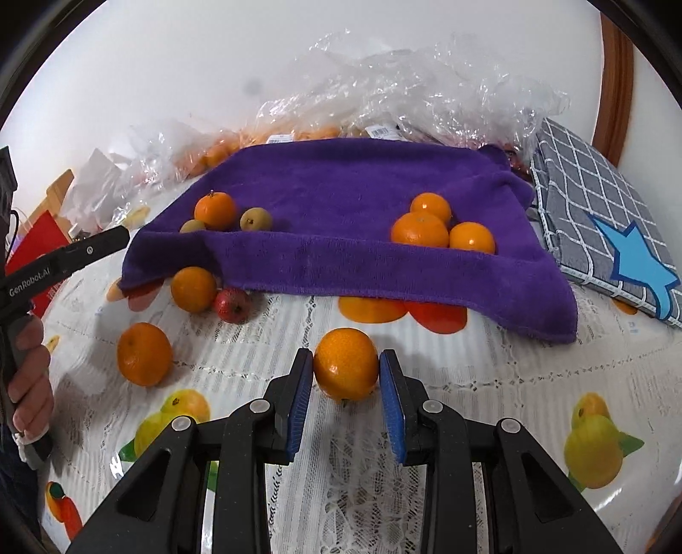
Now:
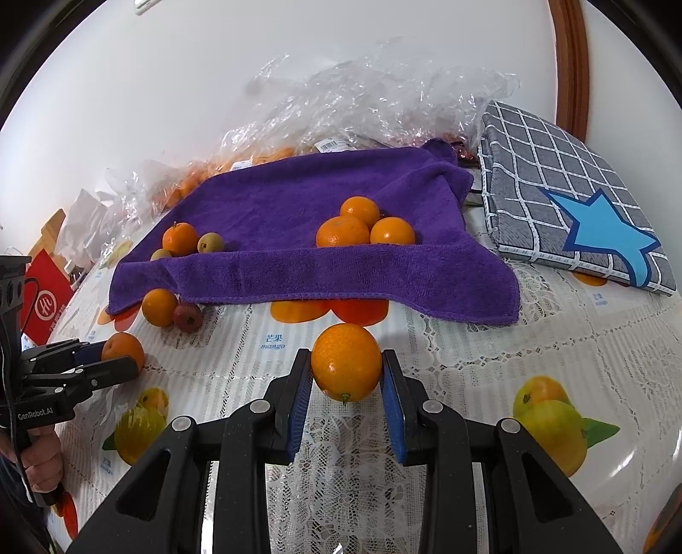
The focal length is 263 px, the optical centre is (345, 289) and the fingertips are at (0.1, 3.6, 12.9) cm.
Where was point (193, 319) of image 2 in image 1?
[241, 308]
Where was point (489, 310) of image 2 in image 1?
[557, 328]
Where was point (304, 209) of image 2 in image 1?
[360, 196]
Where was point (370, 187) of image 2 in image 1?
[429, 183]
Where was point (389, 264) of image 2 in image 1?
[480, 273]
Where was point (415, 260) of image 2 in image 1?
[506, 272]
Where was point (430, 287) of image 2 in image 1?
[516, 301]
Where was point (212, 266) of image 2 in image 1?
[271, 248]
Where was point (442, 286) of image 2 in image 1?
[525, 301]
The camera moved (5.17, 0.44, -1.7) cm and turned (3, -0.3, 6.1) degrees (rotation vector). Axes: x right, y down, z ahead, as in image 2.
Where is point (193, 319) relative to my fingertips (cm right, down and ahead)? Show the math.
Same point in image 1: (241, 308)
Lens distortion: too large to triangulate
Estimated depth ~ 17.4 cm
Right of the camera ~ -11.5 cm
Down from the camera ~ 2.3 cm
From the fingertips = (right, down, depth) - fingertips = (-11.5, 2.3, 17.4) - (0.1, 3.6, 12.9) = (-11.6, -1.3, 4.5) cm
Is that point where the fingertips would close? no
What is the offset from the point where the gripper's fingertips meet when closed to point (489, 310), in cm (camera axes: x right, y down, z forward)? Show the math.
Same point in image 1: (557, 328)
Lens distortion: too large to triangulate
Estimated depth ~ 14.1 cm
Right of the camera ~ 8.6 cm
Down from the camera ~ 1.3 cm
From the fingertips = (right, down, depth) - fingertips = (8.6, 1.3, 14.1) - (0.1, 3.6, 12.9) = (8.5, -2.3, 1.2) cm
Is that point where the fingertips would close? no
